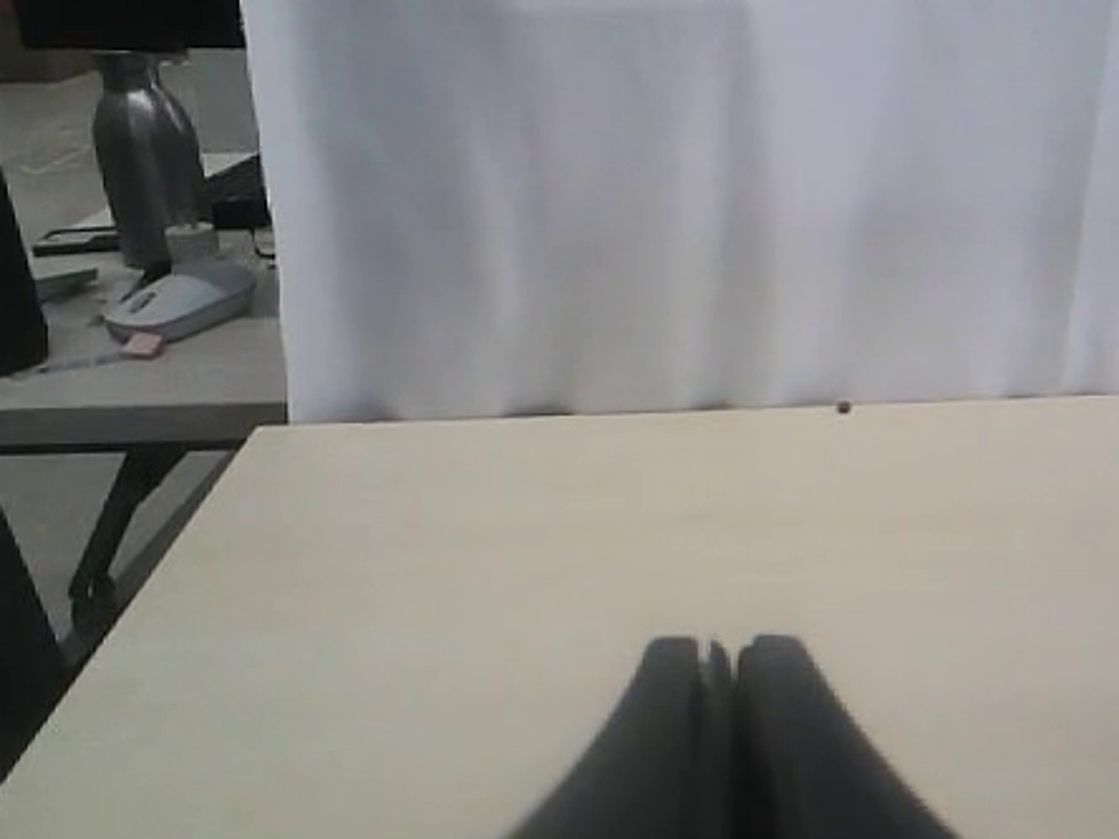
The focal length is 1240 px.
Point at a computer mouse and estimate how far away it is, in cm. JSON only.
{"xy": [200, 296], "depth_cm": 91.3}
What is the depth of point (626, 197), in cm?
63.2
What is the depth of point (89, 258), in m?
1.043
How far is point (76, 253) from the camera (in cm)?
105.4
